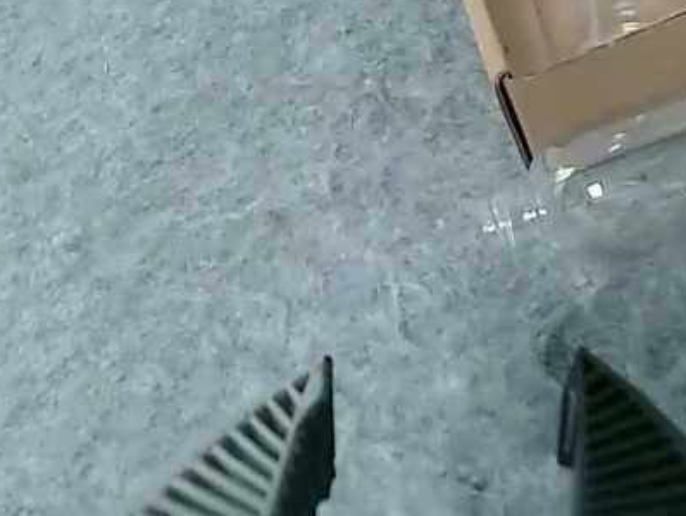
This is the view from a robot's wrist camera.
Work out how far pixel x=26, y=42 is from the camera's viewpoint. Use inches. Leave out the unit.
13.6

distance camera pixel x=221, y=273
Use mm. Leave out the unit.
247

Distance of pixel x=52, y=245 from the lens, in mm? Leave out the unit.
286

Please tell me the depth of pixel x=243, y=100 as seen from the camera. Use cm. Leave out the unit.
27.1

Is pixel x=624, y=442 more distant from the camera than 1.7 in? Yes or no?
yes

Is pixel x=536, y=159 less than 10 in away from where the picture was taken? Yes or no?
yes

